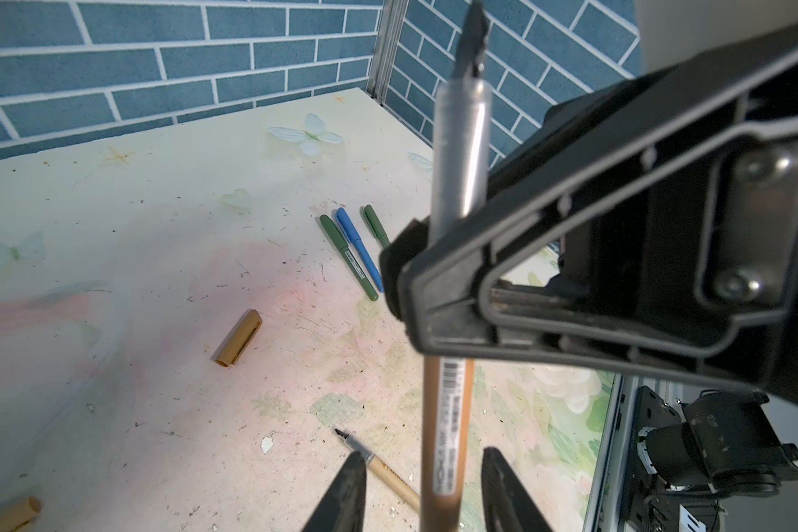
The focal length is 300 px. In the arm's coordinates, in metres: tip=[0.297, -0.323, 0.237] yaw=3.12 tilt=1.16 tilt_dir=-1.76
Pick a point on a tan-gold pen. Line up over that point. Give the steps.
Tan-gold pen: at (443, 426)
Going straight down, the gripper lands at: (419, 462)
Offset right in the image ~ -0.001 m
Offset up in the image ~ 0.005 m
Image right, in the arm's axes = (cos(yaw), sin(yaw)) = (cos(3.12), sin(3.12)) = (-1.000, 0.022)
Image up, in the arm's axes = (-sin(yaw), cos(yaw)) = (-0.022, -1.000)
Move = offset right * image right + offset up * image up = -0.001 * (-1.000, 0.022) + 0.005 * (-0.022, -1.000) = (0.001, -0.005) m
New position = tip + move = (0.297, -0.323) + (0.001, -0.005) = (0.298, -0.328) m
Length of the move = sqrt(0.001**2 + (-0.005)**2) = 0.005 m
Already lined up (within 0.02 m)? 0.005 < 0.02, so yes
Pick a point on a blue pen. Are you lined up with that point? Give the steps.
Blue pen: at (359, 248)
Going straight down, the gripper lands at: (419, 462)
Offset right in the image ~ -0.007 m
Offset up in the image ~ 0.277 m
Image right, in the arm's axes = (cos(yaw), sin(yaw)) = (cos(3.12), sin(3.12)) = (-1.000, 0.022)
Image up, in the arm's axes = (-sin(yaw), cos(yaw)) = (-0.022, -1.000)
Move = offset right * image right + offset up * image up = -0.007 * (-1.000, 0.022) + 0.277 * (-0.022, -1.000) = (0.001, -0.277) m
New position = tip + move = (0.297, -0.323) + (0.001, -0.277) = (0.298, -0.600) m
Length of the move = sqrt(0.001**2 + (-0.277)**2) = 0.277 m
Lined up (within 0.02 m)? 0.277 >= 0.02, so no
